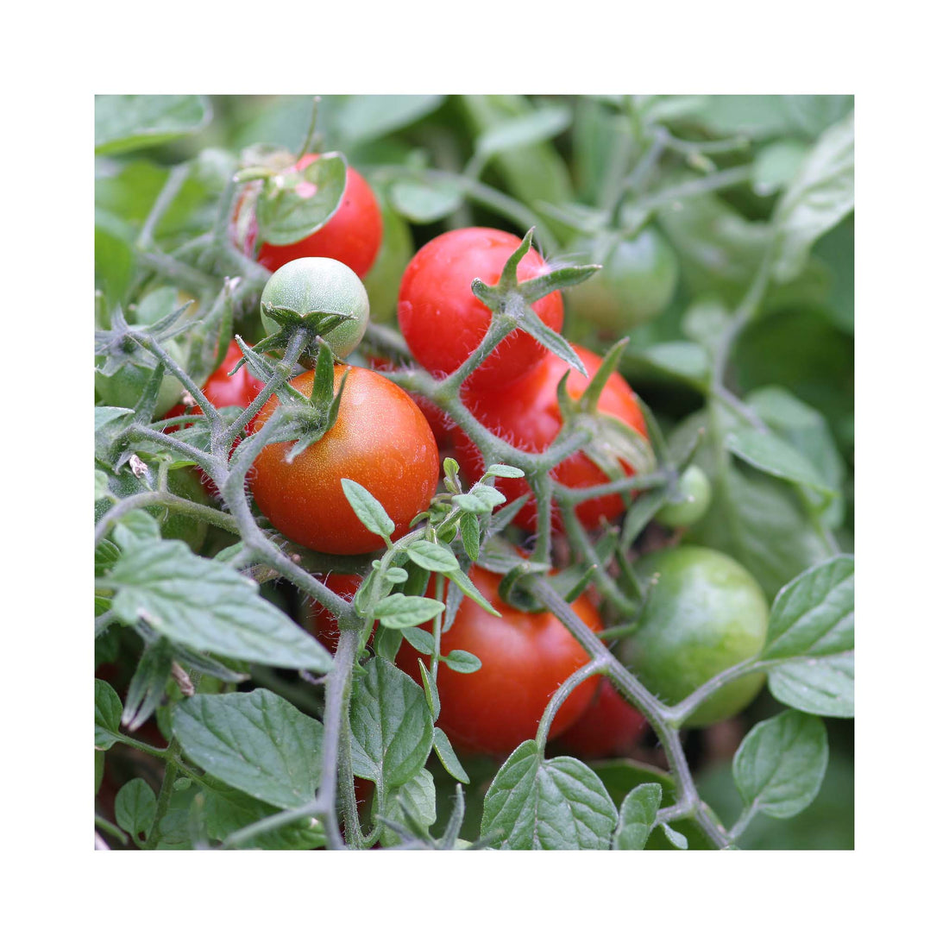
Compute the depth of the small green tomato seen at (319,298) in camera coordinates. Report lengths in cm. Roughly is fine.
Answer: approximately 18 cm
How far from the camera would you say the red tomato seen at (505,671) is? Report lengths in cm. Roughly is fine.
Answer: approximately 20 cm
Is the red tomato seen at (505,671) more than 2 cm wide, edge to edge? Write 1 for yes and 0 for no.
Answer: 1
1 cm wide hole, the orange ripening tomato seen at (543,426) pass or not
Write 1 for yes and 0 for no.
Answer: 0
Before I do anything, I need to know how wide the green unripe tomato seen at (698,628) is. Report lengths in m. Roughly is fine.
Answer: approximately 0.03 m
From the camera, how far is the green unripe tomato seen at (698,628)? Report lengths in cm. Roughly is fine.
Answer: approximately 22 cm
